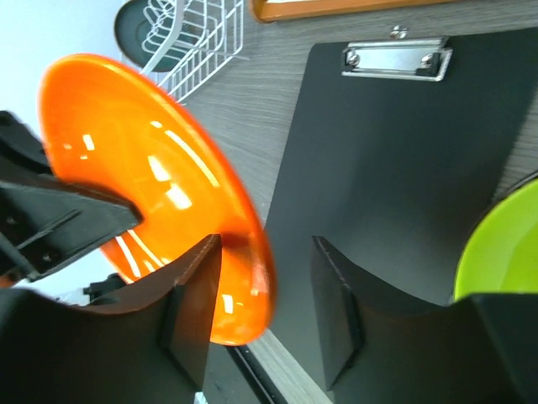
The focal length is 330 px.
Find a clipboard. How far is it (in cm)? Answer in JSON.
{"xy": [406, 125], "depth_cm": 24.7}
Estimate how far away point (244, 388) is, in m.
0.407
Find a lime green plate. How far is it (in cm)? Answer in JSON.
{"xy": [499, 258], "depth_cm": 17.7}
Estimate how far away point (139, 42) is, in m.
0.579
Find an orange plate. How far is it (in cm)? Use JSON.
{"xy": [120, 138], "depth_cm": 15.6}
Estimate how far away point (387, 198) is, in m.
0.257
